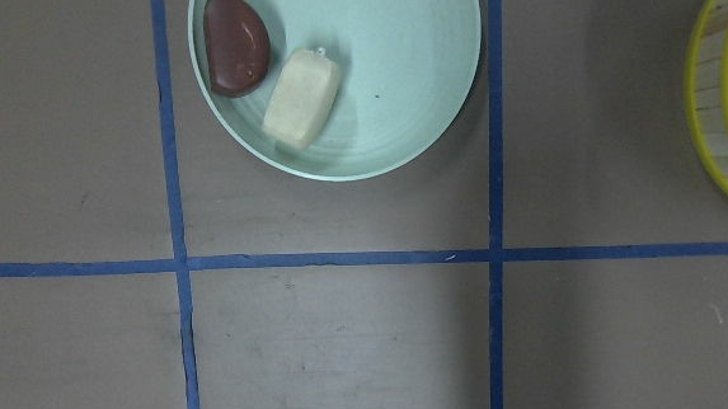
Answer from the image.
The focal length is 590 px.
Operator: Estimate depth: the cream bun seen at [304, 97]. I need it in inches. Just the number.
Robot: 16
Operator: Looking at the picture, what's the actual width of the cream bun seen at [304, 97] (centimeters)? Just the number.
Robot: 4
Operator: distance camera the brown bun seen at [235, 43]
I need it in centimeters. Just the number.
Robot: 39
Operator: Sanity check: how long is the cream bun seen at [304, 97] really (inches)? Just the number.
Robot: 3
